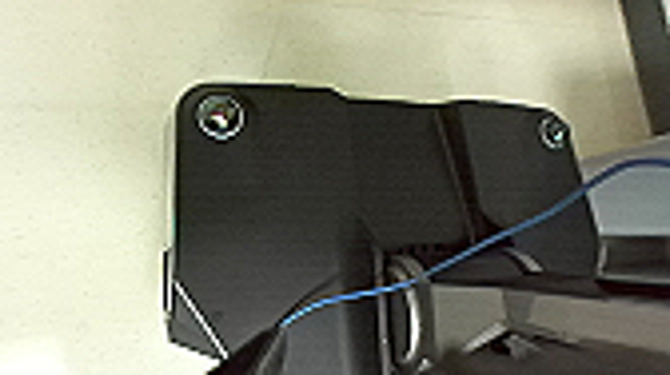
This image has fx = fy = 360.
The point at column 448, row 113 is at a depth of 586 millimeters.
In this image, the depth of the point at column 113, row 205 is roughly 652 millimeters.
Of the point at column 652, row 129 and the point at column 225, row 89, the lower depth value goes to the point at column 225, row 89.
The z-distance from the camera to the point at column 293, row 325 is 401 millimeters.
